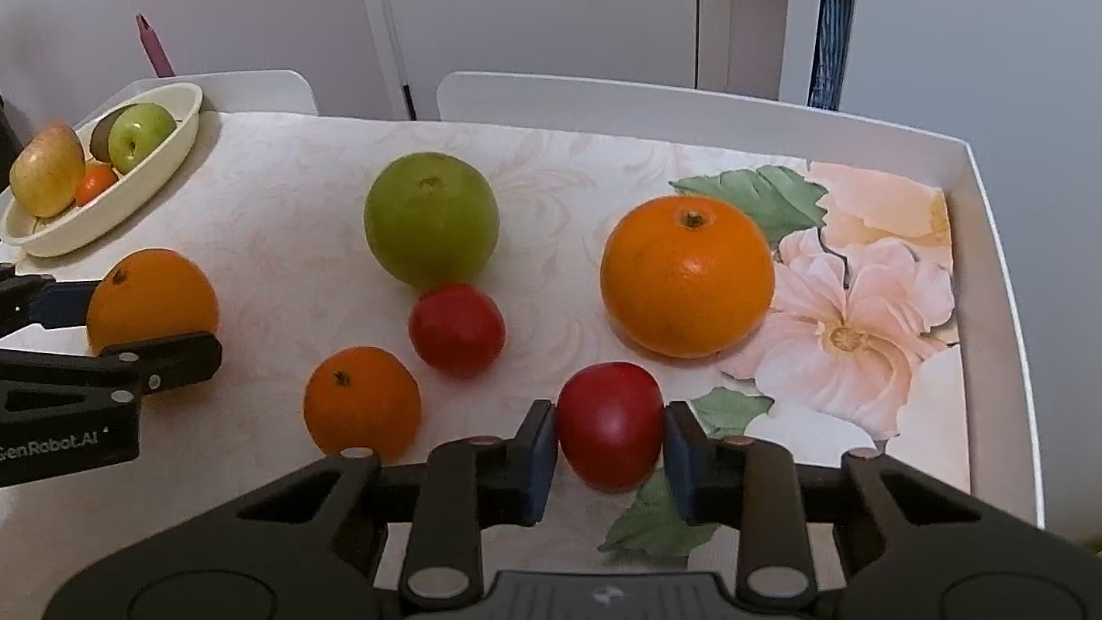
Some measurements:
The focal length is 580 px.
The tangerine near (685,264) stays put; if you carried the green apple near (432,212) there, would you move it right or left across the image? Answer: right
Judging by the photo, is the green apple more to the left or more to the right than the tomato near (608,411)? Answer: left
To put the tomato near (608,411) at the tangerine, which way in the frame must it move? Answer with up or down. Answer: up
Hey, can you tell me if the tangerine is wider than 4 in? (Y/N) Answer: N
